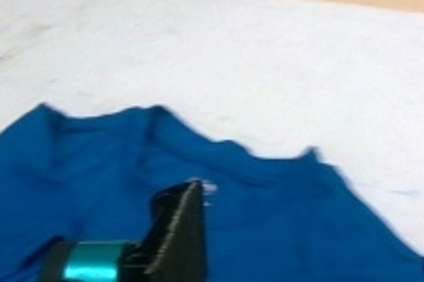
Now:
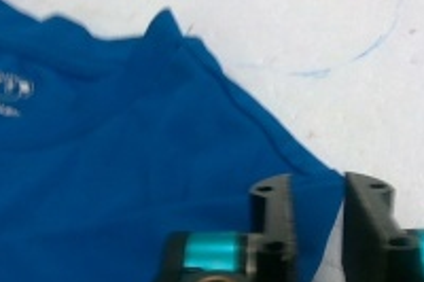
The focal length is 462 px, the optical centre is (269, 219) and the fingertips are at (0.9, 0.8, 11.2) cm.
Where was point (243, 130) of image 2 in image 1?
[367, 228]
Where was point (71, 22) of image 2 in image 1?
[237, 145]
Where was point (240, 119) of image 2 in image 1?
[365, 221]
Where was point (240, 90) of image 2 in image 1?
[360, 198]
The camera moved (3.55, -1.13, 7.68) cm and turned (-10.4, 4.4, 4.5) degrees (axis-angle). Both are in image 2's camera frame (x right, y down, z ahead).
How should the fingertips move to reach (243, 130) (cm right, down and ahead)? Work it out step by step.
Match in image 1: (367, 228)
Lens distortion: small
Corrected for the turn = (367, 228) rotated by (10.4, -4.4, -4.5) degrees = (329, 138)
Disparity in x = 329 - 243 = 86 px
Pixels from centre = 329 - 269 = 60 px
Depth = (focal length * move right - pixels from centre * move ahead) / disparity = (462 * 3.55 - 60 * 7.68) / 86 = (1640.1 - 460.8) / 86 = 1179.3 / 86 = 13.7 cm
Right of the camera = (x - centre x) * depth / focal length = (243 - 269) * 13.7 / 462 = -0.8 cm
Down from the camera = (y - centre y) * depth / focal length = (130 - 219) * 13.7 / 462 = -2.6 cm
From the fingertips = (right, down, depth) - fingertips = (-0.8, -2.6, 13.7) - (0.9, 0.8, 11.2) = (-1.7, -3.4, 2.5) cm
Between the fingers? no
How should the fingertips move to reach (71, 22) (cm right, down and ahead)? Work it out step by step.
Match in image 1: (237, 145)
Lens distortion: small
Corrected for the turn = (237, 145) rotated by (10.4, -4.4, -4.5) degrees = (189, 59)
Disparity in x = 189 - 71 = 118 px
Pixels from centre = 189 - 269 = -80 px
Depth = (focal length * move right - pixels from centre * move ahead) / disparity = (462 * 3.55 - (-80) * 7.68) / 118 = (1640.1 - (-614.4)) / 118 = 2254.5 / 118 = 19.1 cm
Right of the camera = (x - centre x) * depth / focal length = (71 - 269) * 19.1 / 462 = -8.2 cm
Down from the camera = (y - centre y) * depth / focal length = (22 - 219) * 19.1 / 462 = -8.1 cm
From the fingertips = (right, down, depth) - fingertips = (-8.2, -8.1, 19.1) - (0.9, 0.8, 11.2) = (-9.1, -8.9, 7.9) cm
Between the fingers? no
